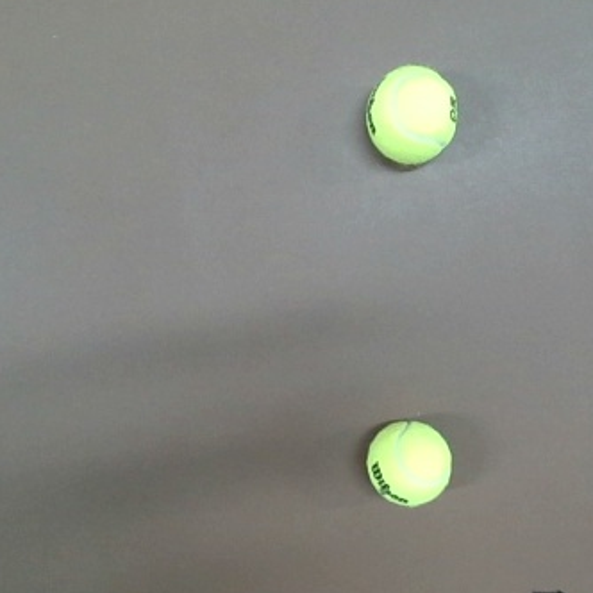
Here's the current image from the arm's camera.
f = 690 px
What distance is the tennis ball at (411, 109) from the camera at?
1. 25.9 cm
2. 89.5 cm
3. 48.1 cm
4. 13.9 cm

3

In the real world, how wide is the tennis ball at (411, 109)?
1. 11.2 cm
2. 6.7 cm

2

